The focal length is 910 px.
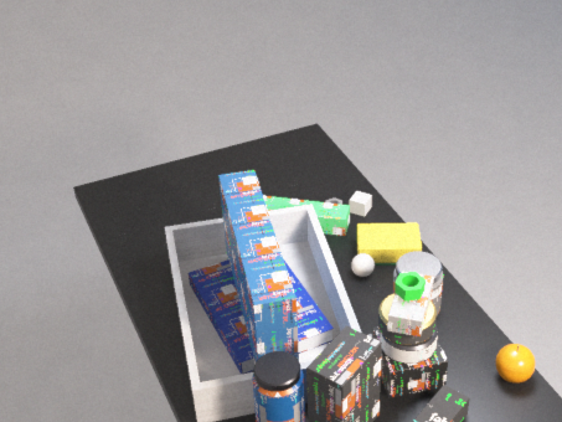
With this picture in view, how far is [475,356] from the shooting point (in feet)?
4.615

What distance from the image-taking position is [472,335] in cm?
144.3

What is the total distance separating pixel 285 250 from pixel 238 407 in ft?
1.247

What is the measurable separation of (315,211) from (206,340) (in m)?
0.338

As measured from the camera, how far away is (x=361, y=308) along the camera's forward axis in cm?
150.6

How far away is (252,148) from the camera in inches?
74.86

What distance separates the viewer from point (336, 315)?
1475 millimetres

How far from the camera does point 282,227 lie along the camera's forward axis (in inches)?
63.75

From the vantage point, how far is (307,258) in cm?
160.9

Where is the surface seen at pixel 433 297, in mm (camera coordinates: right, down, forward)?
(244, 138, 1438)

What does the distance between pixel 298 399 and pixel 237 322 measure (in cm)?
23.9

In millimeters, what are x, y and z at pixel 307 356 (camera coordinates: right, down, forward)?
(41, 229, 1421)

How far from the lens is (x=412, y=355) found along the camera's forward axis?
1.310 m

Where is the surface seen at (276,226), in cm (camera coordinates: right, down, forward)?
(-0.9, 2.8, 161.5)

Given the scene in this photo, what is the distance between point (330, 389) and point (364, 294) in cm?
35.9

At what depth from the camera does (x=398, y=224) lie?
1616 mm
